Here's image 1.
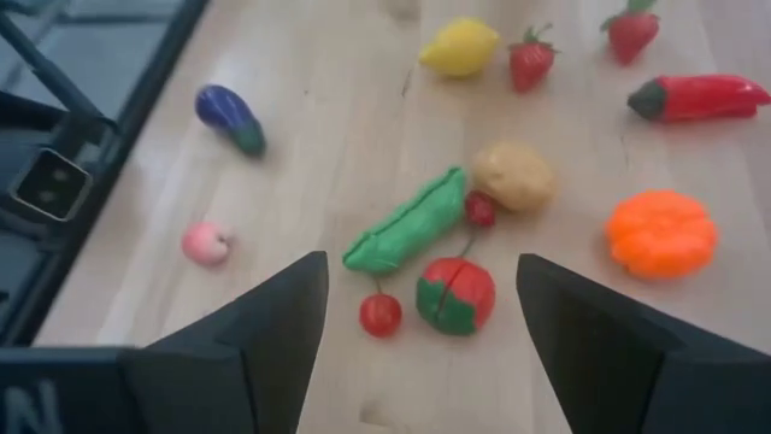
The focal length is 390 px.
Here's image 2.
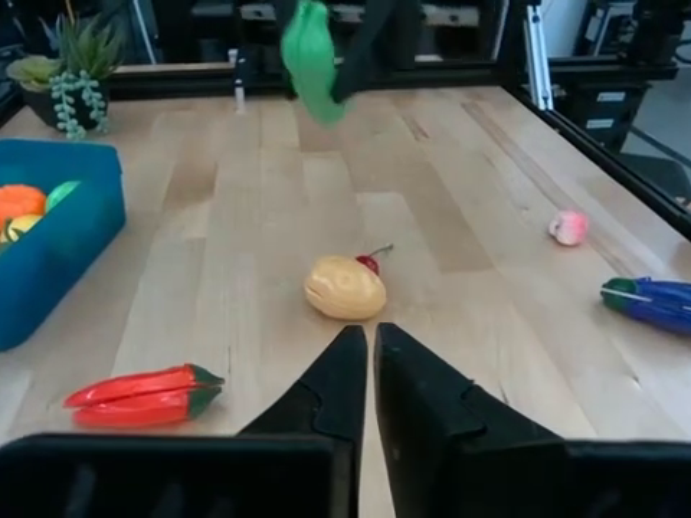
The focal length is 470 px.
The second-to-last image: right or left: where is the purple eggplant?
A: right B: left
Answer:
B
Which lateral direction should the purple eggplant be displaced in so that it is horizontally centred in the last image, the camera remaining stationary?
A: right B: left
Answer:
B
